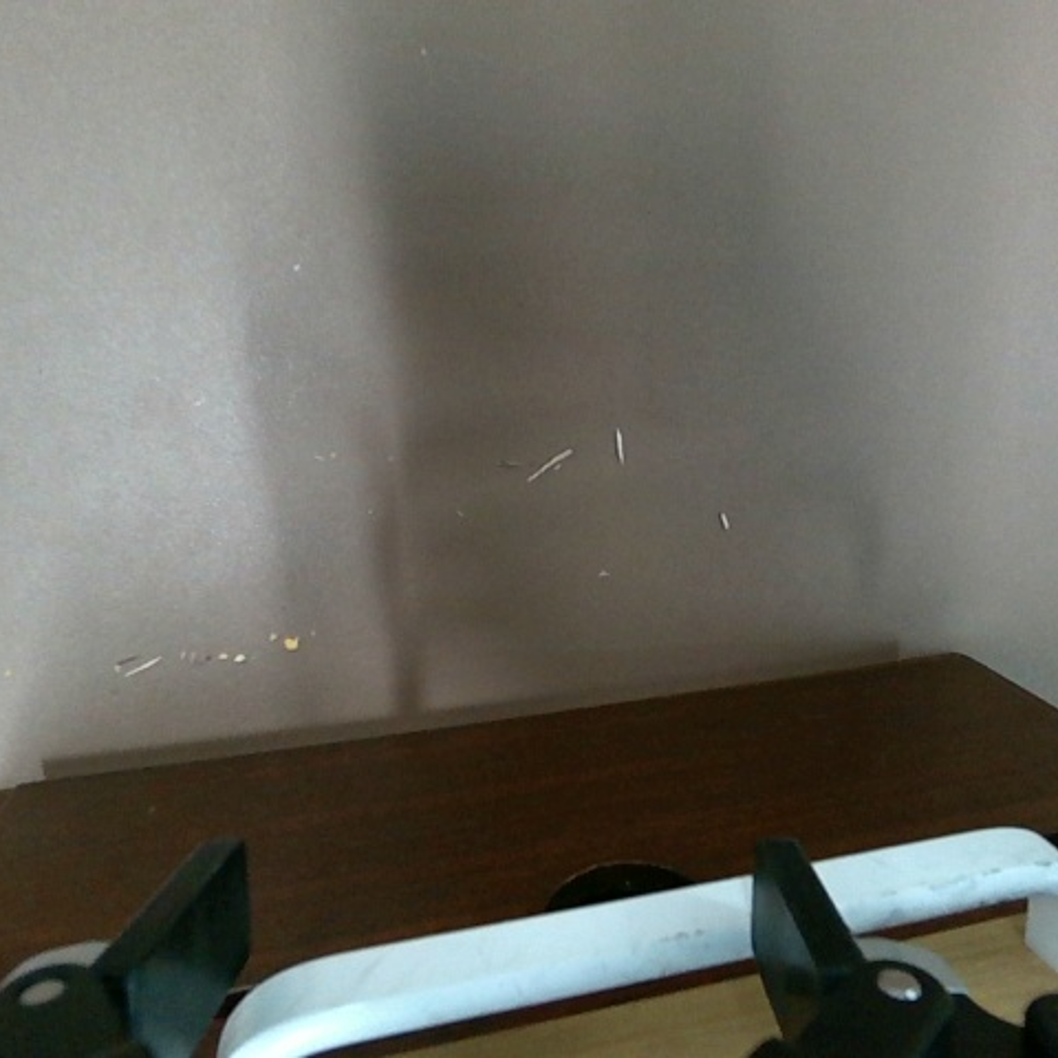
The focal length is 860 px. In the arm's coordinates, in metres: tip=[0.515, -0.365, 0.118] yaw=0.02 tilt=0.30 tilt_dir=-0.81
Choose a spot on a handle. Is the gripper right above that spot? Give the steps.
Handle: pixel (721, 946)
Spot straight below the gripper: (497, 861)
Gap right in the image ≈ 0.034 m
Gap up in the image ≈ -0.004 m
Image right, in the arm's axes = (cos(yaw), sin(yaw)) = (cos(0.02), sin(0.02)) = (1.000, 0.020)
Image up, in the arm's axes = (-sin(yaw), cos(yaw)) = (-0.020, 1.000)
Move = gap right × image right + gap up × image up = 0.034 × (1.000, 0.020) + (-0.004) × (-0.020, 1.000) = (0.034, -0.003) m
Goal = tip + move = (0.515, -0.365) + (0.034, -0.003) = (0.549, -0.368) m
Length of the move = √(0.034² + (-0.003)²) = 0.034 m
Lined up (within 0.02 m)? 0.034 ≥ 0.02, so no
